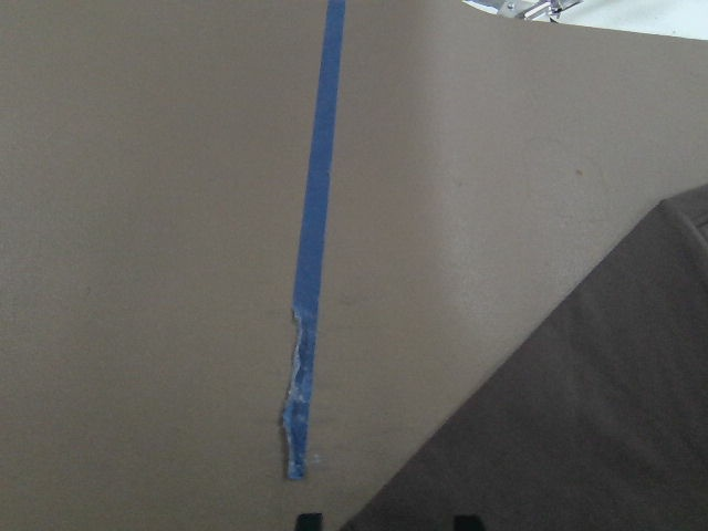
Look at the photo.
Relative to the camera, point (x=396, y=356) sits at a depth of 18.8cm.
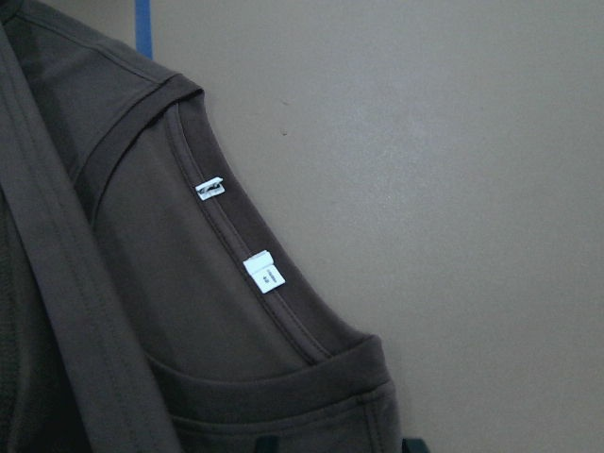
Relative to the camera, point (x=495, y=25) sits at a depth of 28.2cm.
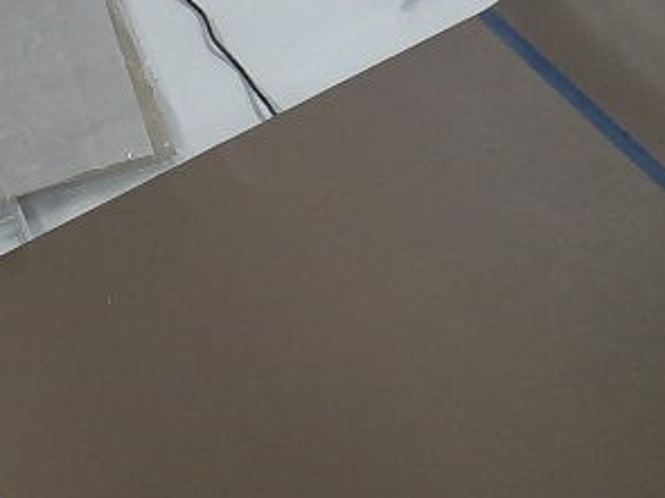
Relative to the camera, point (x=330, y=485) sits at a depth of 51.0cm.
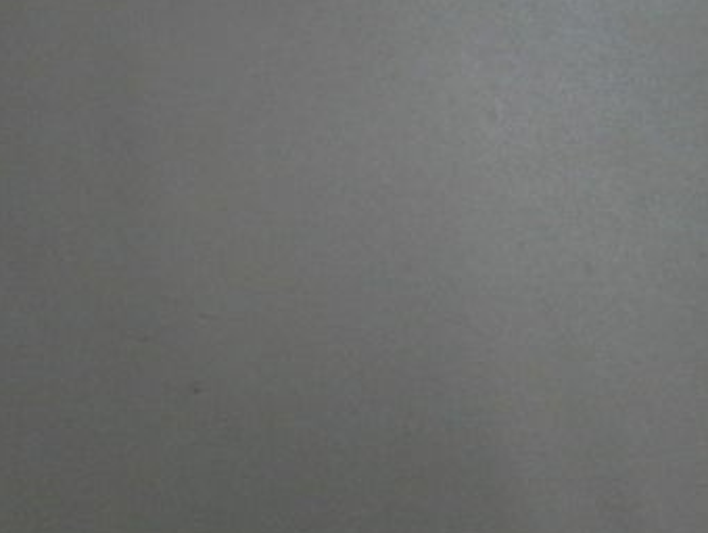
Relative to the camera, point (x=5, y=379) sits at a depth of 28.8cm.
